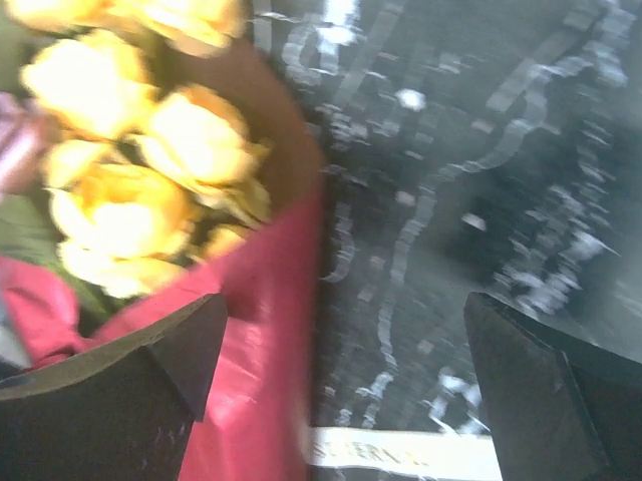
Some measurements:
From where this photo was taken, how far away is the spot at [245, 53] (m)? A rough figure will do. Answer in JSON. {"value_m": 0.17}
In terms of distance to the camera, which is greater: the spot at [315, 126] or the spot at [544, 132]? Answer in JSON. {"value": "spot at [315, 126]"}
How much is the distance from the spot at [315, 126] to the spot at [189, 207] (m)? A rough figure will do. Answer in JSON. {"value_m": 0.06}
